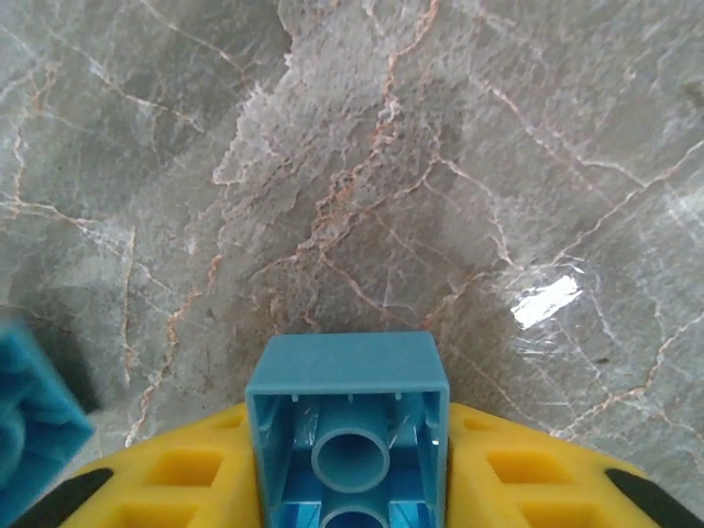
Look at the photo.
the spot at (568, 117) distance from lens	7.7 centimeters
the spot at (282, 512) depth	8.1 centimeters
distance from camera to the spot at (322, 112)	7.9 centimeters
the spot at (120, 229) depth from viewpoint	8.7 centimeters
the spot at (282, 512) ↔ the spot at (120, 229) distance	6.4 centimeters
